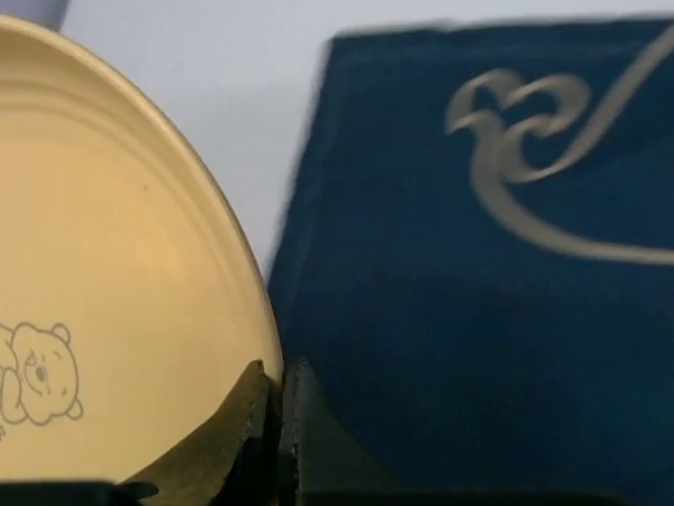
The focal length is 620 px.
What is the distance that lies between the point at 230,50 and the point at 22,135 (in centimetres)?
31.3

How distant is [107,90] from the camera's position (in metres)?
0.146

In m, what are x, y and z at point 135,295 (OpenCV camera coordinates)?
(-0.053, 0.011, 0.160)

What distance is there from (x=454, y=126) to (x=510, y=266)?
8.7cm

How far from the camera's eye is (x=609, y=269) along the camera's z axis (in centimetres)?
28.5

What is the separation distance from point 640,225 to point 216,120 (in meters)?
0.286

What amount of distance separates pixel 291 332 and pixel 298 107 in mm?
149

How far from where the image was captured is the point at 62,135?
0.161m

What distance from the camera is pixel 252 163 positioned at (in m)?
0.414

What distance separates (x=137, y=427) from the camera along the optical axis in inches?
6.49

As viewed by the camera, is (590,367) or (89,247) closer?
(89,247)

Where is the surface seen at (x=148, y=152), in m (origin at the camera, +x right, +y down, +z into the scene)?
(-0.047, -0.025, 0.151)

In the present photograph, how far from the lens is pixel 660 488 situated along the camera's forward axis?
25.0 centimetres

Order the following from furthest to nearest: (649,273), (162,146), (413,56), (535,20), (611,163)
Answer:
(413,56) > (535,20) > (611,163) > (649,273) > (162,146)

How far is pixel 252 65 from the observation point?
441 mm

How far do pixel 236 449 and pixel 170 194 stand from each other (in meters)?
0.080

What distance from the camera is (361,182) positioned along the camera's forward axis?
36.6 cm

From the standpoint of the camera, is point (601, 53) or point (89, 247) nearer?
point (89, 247)

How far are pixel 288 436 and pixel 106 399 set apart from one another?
3.68 inches

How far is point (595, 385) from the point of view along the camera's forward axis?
0.274 m

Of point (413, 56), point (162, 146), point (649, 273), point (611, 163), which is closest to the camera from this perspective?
point (162, 146)

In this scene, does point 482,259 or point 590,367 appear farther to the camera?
point 482,259

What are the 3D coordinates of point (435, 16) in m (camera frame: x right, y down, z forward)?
(0.058, -0.139, 0.375)
